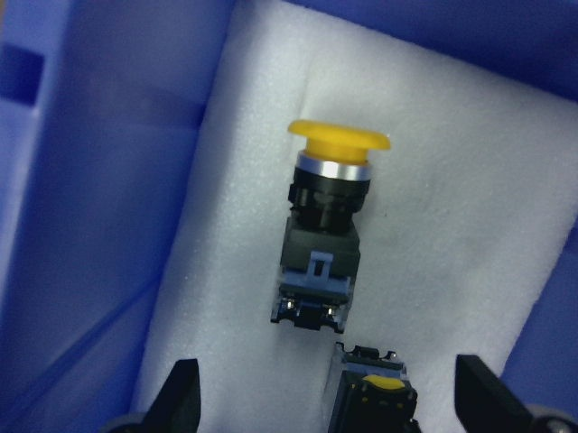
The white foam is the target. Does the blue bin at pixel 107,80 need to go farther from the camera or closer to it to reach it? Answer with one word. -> farther
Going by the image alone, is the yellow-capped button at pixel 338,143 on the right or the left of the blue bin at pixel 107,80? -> right
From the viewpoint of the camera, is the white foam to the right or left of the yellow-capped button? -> right
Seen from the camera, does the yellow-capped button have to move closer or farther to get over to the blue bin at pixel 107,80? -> closer
